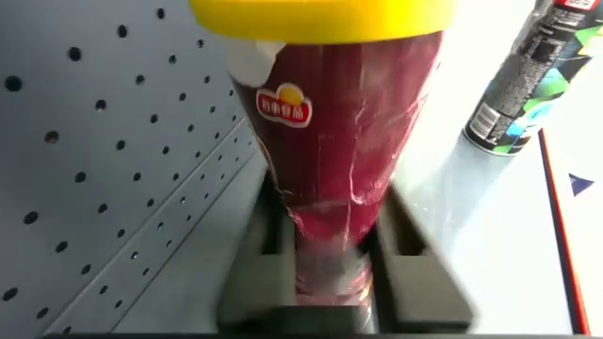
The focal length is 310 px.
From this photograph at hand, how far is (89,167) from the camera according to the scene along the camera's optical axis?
6.21 inches

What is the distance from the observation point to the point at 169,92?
7.59 inches

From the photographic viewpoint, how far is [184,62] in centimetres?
19.7

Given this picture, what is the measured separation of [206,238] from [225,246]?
18 mm

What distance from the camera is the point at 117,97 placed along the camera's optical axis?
0.527 ft

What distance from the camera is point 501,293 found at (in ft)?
0.74

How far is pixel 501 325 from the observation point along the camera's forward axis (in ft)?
0.69

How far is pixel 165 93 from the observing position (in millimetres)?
190

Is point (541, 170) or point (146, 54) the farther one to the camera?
point (541, 170)

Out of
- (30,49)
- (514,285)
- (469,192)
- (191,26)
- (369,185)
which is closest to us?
(369,185)

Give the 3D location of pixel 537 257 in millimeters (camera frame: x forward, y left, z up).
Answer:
(244, -190, -63)

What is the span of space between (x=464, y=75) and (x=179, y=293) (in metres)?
0.47

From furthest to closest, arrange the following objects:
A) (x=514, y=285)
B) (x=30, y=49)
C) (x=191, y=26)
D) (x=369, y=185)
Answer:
1. (x=514, y=285)
2. (x=191, y=26)
3. (x=30, y=49)
4. (x=369, y=185)

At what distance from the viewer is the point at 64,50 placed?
0.427 feet

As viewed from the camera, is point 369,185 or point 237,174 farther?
point 237,174

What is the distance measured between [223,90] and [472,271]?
0.24 m

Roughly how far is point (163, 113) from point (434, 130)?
0.30 metres

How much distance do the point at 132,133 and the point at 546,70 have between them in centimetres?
32.0

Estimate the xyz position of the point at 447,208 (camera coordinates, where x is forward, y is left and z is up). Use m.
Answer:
(0.280, -0.134, -0.028)

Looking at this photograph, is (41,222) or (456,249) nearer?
(41,222)

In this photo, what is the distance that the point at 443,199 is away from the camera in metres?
0.29

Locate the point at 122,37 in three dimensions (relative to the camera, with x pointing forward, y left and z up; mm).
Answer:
(153, 89, 71)

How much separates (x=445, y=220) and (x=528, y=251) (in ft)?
0.21
